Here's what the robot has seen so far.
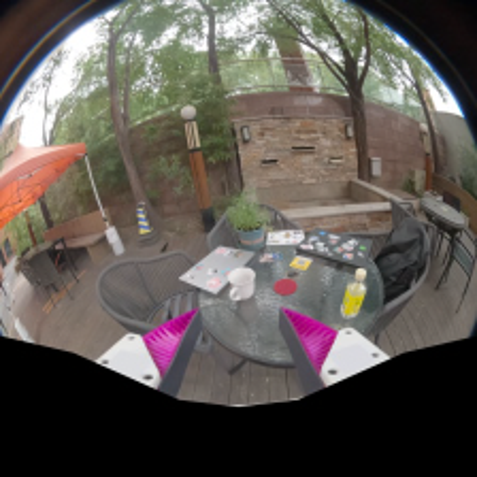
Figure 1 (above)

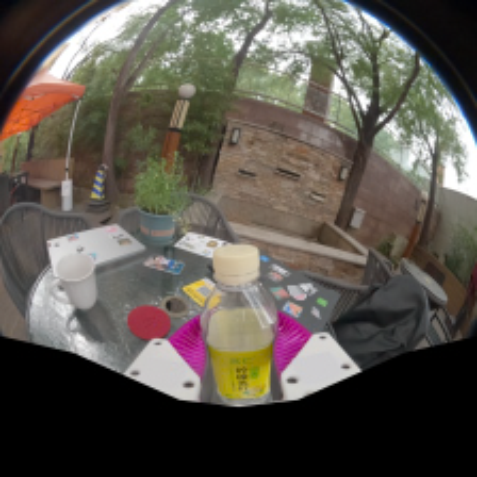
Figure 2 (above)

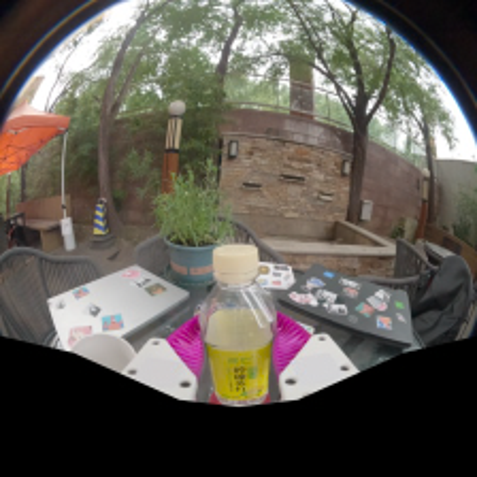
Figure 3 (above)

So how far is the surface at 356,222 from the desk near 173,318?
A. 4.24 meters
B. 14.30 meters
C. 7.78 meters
A. 4.24 meters
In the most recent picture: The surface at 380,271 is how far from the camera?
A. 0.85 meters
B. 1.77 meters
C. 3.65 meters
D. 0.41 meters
B. 1.77 meters
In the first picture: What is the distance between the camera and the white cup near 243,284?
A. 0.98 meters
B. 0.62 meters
B. 0.62 meters
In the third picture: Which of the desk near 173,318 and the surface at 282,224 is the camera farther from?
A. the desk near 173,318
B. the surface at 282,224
B. the surface at 282,224
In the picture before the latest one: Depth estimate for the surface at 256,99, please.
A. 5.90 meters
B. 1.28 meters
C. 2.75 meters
C. 2.75 meters
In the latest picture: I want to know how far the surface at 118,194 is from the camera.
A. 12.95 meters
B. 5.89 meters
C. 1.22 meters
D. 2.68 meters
D. 2.68 meters
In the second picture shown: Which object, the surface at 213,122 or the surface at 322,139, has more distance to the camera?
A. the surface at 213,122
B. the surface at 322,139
B. the surface at 322,139
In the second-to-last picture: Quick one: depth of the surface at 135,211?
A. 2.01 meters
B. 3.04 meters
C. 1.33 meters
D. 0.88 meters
D. 0.88 meters
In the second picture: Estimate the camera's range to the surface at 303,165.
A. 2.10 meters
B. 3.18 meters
B. 3.18 meters
